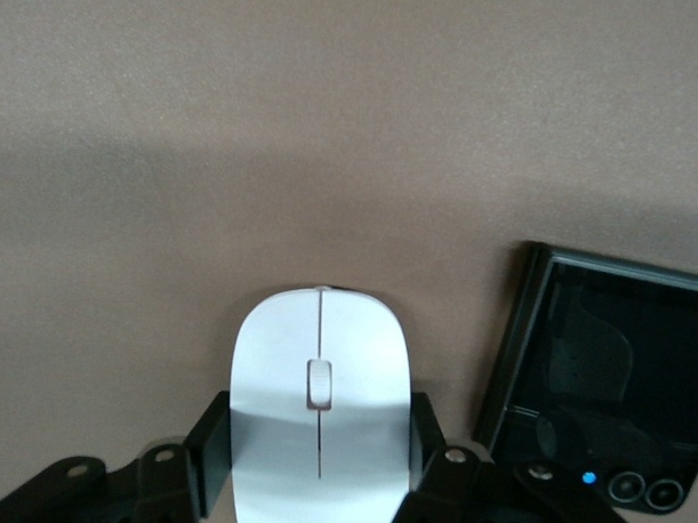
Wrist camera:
[request] Please report the distance between the lens and the point at (604,371). [cm] Leave out the unit.
[reply] 14.0
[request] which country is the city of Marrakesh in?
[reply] Marrakesh is in Morocco.
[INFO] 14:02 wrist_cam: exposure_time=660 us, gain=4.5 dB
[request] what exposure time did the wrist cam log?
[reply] 660 us
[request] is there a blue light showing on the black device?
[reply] Yes, a small one
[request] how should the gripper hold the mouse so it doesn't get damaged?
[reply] Grip the sides gently, keep off the scroll wheel
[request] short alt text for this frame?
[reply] White mouse between black gripper fingers, dark glossy device alongside
